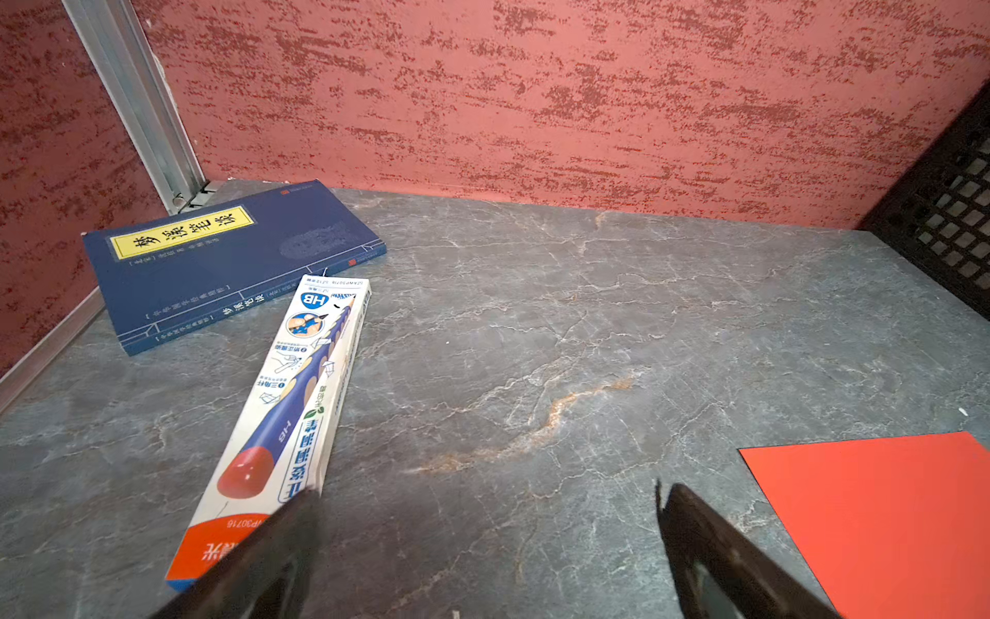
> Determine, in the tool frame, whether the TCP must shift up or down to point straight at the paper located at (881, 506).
down
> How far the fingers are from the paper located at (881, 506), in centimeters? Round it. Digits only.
28
